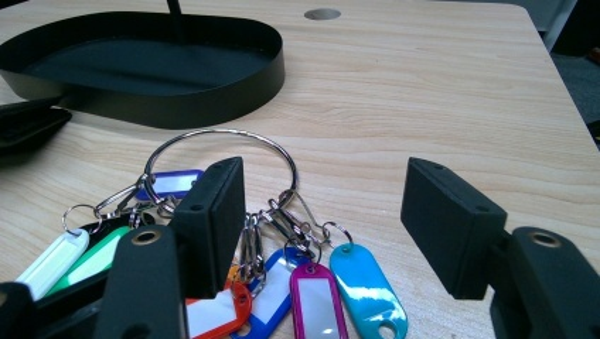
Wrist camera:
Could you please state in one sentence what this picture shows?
The picture shows an open gripper in front of a ring of colourful tags, with a black tray behind them on a table.
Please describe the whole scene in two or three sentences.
A large metal ring holding several colourful plastic tags lies on a light wood-grain tabletop. A shallow black tray with rounded ends stands behind it, and another black object is partly visible at the left edge. The two dark jaws of a gripper appear in the foreground.
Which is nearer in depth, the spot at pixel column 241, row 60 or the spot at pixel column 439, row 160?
The spot at pixel column 439, row 160 is nearer.
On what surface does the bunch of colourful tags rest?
On a light wood-grain tabletop.
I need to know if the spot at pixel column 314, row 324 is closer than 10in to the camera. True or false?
true
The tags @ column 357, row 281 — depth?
5.3in or so.
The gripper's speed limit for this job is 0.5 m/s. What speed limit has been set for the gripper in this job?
The speed limit is 0.5 m/s.
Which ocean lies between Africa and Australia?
The Indian Ocean lies between Africa and Australia.
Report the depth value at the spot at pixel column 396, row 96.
Close to 10.0in.
